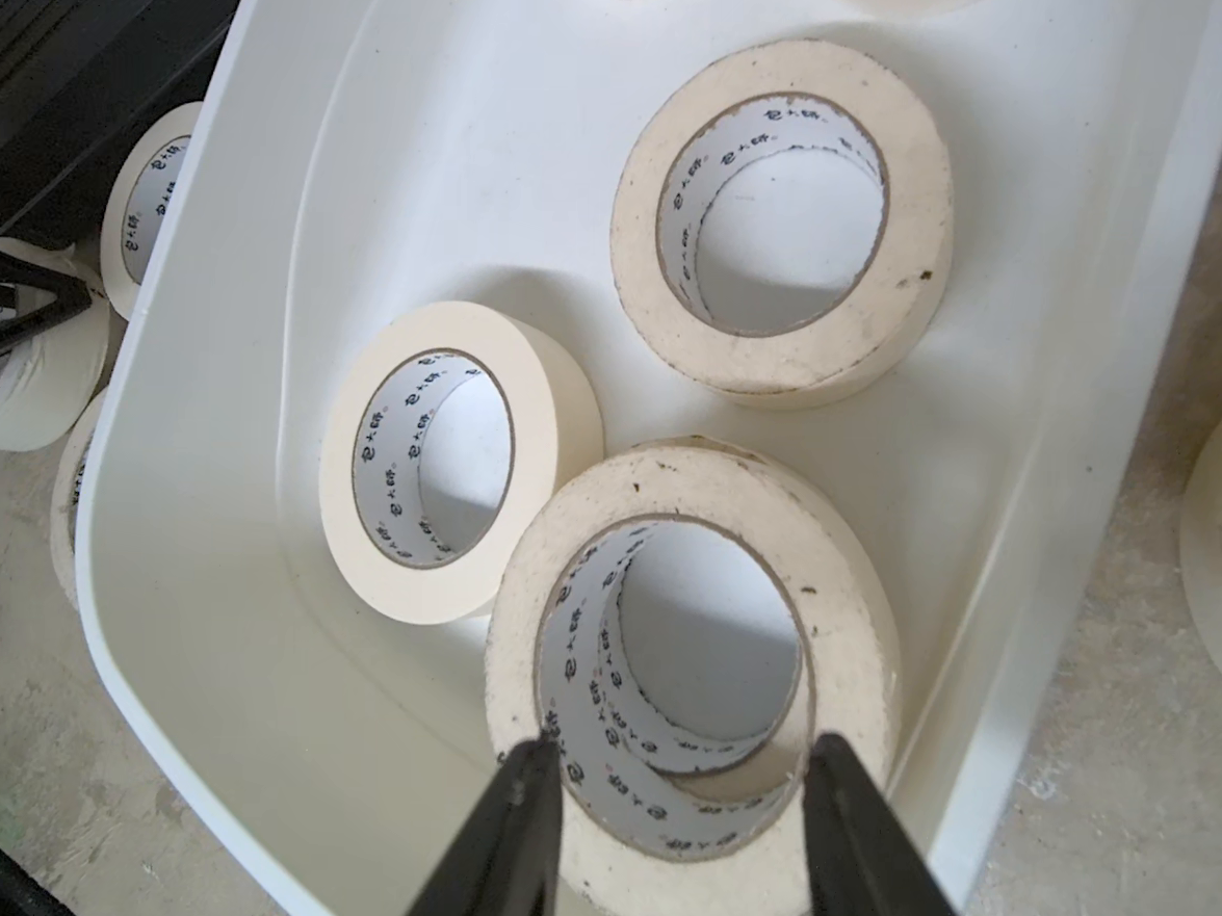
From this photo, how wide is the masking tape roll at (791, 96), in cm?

About 11.6 cm.

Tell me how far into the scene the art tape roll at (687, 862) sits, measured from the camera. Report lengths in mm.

About 175 mm.

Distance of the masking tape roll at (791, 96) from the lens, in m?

About 0.242 m.

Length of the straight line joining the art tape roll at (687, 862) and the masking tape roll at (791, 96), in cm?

About 21.8 cm.

